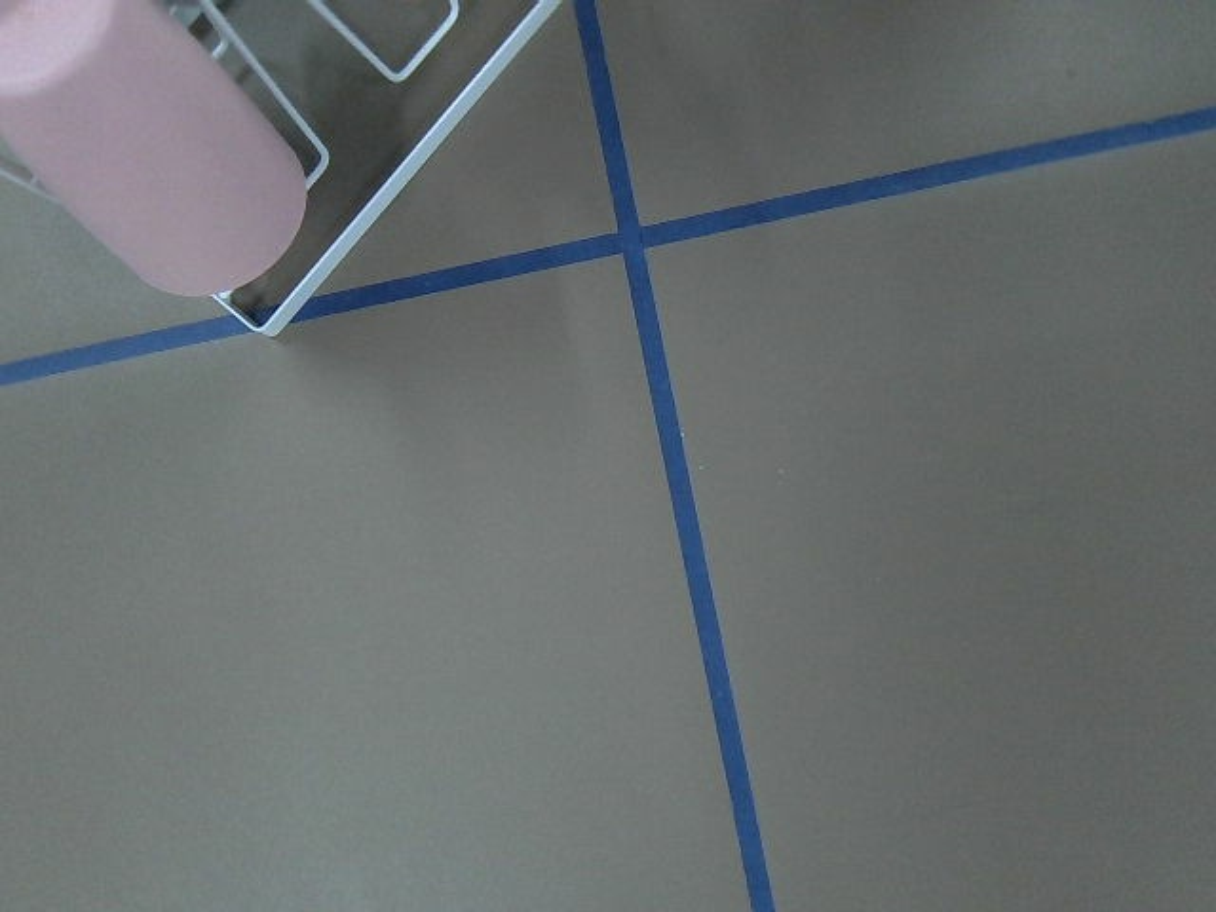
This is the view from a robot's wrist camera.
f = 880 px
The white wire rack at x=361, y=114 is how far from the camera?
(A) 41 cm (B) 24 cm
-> A
